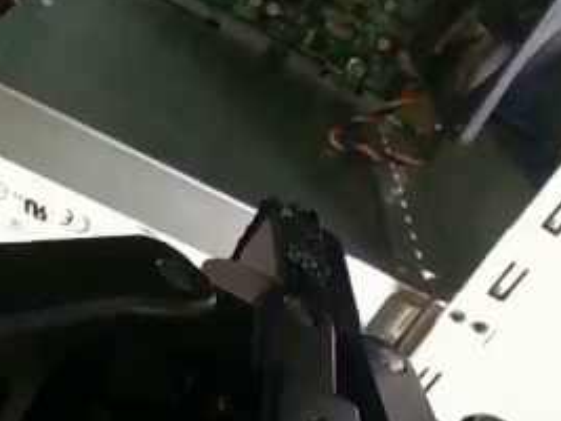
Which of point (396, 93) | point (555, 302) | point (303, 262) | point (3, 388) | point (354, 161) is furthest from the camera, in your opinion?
point (555, 302)

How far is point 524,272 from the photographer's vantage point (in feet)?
0.69

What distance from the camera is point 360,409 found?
0.11 m

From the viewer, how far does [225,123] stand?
26.3 cm

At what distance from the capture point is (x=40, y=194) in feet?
0.71

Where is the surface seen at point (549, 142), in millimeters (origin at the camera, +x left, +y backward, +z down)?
(-67, -209, -17)

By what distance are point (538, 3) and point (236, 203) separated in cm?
8.9

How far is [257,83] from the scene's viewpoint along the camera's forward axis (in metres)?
0.32

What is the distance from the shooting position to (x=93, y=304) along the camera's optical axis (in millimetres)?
95

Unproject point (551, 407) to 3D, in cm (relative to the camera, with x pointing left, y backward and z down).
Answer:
(-14.7, -44.6, 10.7)

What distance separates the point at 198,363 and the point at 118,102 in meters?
0.14

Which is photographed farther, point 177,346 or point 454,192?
point 454,192

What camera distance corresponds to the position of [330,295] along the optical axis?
135mm

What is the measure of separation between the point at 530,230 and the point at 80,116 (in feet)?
0.38

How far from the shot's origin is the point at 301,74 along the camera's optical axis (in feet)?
1.16

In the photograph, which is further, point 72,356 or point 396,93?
point 396,93

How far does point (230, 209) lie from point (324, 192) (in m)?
0.04

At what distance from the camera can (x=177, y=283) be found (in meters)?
0.11

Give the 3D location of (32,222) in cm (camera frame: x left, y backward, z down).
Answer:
(6.6, -22.1, 0.3)

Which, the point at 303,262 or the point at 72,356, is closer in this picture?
the point at 72,356

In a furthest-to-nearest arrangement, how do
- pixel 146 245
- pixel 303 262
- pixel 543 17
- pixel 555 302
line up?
pixel 555 302 → pixel 543 17 → pixel 303 262 → pixel 146 245

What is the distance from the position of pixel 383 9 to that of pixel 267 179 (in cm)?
12.9

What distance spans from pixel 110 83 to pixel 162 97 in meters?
0.02
